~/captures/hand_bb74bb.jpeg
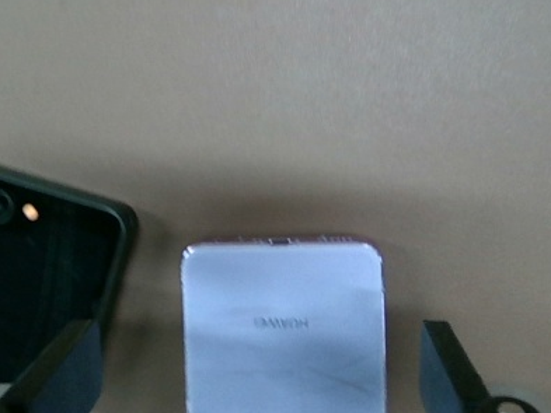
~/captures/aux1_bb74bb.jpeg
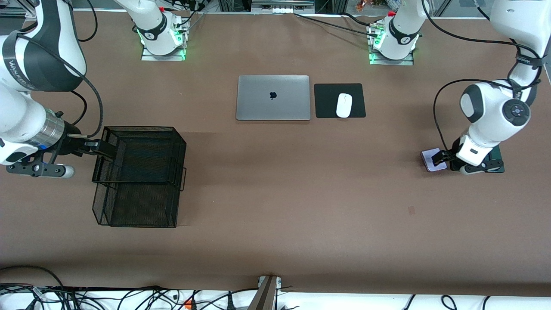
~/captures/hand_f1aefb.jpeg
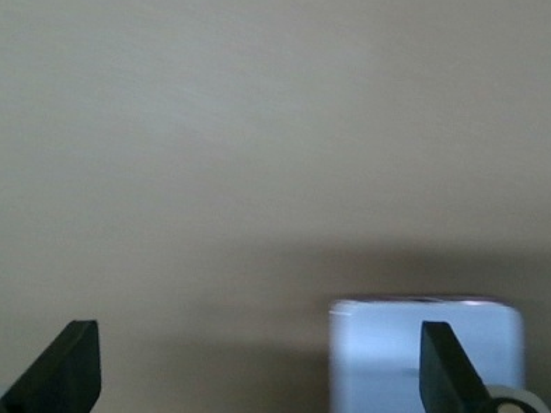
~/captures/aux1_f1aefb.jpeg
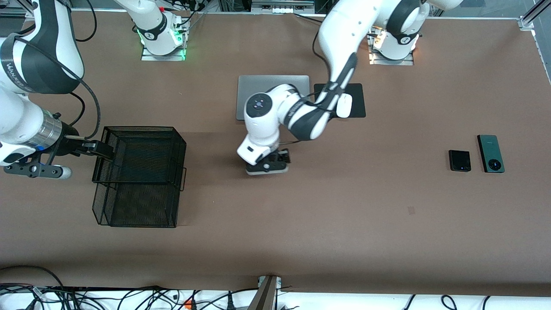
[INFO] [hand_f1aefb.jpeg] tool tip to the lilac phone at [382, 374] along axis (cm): 3
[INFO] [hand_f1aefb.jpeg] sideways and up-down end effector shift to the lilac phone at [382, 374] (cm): right: 4, then down: 3
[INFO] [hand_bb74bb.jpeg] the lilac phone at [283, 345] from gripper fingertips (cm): 3
